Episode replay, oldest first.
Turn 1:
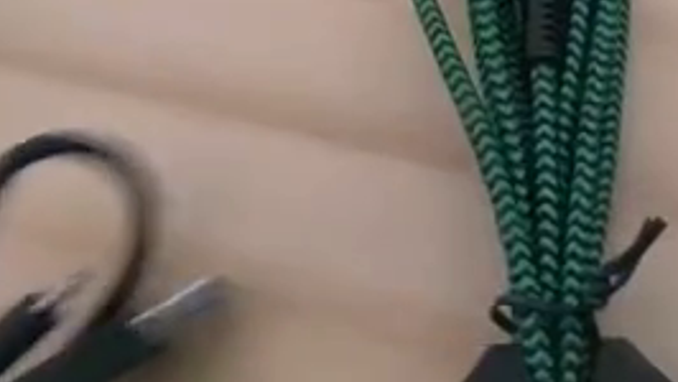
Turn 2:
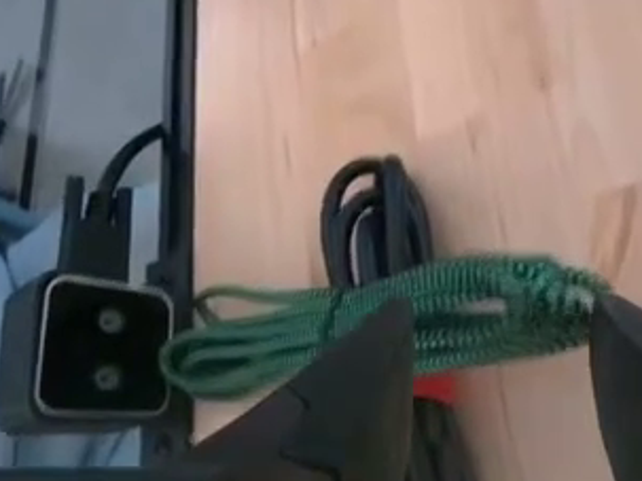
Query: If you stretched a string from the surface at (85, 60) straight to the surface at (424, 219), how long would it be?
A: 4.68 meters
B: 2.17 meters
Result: B: 2.17 meters
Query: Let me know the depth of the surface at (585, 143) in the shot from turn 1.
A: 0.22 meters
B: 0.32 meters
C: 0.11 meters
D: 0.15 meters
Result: C: 0.11 meters
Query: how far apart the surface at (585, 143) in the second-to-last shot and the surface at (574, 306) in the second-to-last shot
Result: 0.02 meters
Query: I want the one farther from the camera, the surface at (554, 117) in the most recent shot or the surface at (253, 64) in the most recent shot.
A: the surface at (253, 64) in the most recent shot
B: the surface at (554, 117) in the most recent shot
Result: A: the surface at (253, 64) in the most recent shot
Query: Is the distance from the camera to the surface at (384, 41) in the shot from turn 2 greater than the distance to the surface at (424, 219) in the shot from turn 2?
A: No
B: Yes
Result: B: Yes
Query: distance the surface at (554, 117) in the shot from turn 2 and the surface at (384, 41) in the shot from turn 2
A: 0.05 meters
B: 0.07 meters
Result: B: 0.07 meters
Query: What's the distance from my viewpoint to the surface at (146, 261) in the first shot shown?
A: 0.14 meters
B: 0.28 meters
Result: A: 0.14 meters
